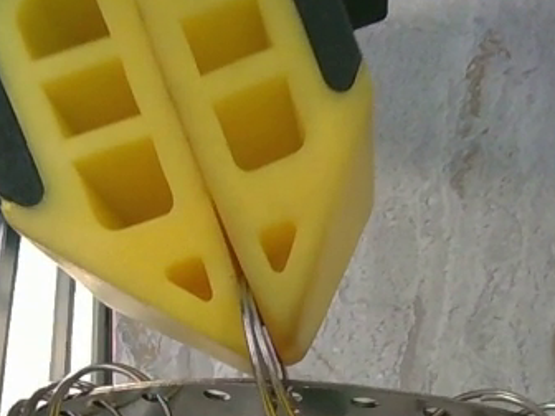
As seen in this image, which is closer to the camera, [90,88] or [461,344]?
[90,88]

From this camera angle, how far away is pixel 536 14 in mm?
373

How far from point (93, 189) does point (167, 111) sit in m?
0.01

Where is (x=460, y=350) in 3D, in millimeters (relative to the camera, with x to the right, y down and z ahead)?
(73, 57, 248)

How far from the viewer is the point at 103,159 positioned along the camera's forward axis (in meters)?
0.09

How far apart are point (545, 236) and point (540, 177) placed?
0.04 meters

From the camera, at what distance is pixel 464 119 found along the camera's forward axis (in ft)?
1.08

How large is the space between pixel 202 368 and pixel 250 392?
0.519 ft

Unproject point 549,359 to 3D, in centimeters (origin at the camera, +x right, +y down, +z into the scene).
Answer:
(10.6, 5.9, 23.9)

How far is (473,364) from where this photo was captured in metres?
0.24

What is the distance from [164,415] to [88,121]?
5.6 cm

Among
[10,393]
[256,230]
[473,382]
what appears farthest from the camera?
[10,393]

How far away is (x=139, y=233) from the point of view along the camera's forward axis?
0.08 m

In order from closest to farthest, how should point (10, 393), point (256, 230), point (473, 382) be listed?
point (256, 230) → point (473, 382) → point (10, 393)

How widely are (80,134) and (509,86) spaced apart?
0.975 ft

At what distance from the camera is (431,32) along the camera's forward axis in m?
0.38

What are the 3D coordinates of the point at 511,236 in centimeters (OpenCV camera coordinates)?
(10.4, 1.3, 27.9)

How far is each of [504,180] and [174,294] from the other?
249 mm

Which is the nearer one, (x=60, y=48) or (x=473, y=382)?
(x=60, y=48)

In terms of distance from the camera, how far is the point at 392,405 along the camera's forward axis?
0.388 ft

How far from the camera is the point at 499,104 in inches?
13.07

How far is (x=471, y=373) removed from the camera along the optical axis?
24.1cm

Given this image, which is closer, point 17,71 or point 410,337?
point 17,71
